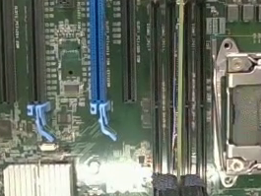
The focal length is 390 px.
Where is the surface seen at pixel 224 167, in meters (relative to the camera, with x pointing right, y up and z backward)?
(0.066, -0.049, -0.272)

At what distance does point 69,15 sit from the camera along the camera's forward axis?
26.4 cm

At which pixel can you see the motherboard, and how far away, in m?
(75, 71), 0.270 m

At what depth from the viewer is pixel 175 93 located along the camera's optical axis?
0.872 feet

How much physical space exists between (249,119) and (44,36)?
152 mm

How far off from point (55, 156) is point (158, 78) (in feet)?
0.294

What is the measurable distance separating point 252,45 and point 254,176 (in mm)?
93

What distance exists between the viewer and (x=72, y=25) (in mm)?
265

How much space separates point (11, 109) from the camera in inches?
10.85

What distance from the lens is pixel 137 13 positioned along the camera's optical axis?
261 mm

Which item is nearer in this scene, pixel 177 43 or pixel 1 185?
pixel 177 43

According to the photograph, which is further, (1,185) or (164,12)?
(1,185)

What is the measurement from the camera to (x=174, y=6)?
10.10 inches

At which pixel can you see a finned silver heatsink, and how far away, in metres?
[40,194], 0.274 metres

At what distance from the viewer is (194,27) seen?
25.9 centimetres

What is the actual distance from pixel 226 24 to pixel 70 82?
0.375ft

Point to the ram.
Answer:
[180,81]

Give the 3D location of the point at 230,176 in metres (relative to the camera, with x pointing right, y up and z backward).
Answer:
(0.071, -0.056, -0.275)

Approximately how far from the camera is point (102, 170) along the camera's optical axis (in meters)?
0.279
